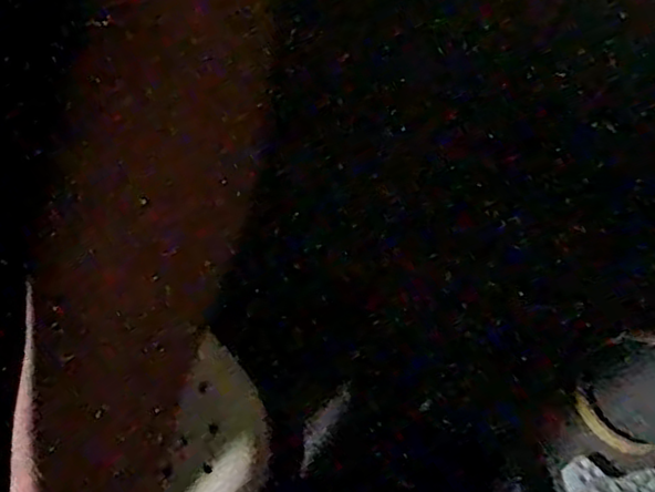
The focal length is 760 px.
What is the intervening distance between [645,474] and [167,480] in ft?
0.956

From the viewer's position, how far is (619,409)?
50.1 centimetres

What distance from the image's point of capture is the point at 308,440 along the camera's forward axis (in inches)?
19.07

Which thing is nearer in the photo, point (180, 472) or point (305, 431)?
point (180, 472)

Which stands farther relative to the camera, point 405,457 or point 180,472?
point 405,457

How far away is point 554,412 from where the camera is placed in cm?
49.7

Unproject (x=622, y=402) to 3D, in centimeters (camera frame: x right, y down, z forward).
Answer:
(19.3, 10.2, 50.3)

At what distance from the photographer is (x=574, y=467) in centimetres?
46.5

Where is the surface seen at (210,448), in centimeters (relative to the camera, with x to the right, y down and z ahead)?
(-6.7, 11.5, 43.3)

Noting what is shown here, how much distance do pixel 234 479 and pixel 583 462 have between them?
0.697 feet

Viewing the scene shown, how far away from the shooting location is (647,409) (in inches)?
19.72

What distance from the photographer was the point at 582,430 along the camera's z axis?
0.495 m

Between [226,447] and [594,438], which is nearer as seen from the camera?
[226,447]

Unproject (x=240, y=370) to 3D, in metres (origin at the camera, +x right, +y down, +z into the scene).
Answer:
(-0.055, 0.079, 0.484)

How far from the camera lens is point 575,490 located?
455 millimetres

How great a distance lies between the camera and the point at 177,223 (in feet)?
1.576

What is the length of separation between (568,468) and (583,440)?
0.033 metres

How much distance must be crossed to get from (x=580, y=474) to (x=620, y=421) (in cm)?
5.8

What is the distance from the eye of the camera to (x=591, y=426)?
497 mm

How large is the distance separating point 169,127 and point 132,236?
0.253 ft

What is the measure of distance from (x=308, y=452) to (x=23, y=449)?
0.229 m
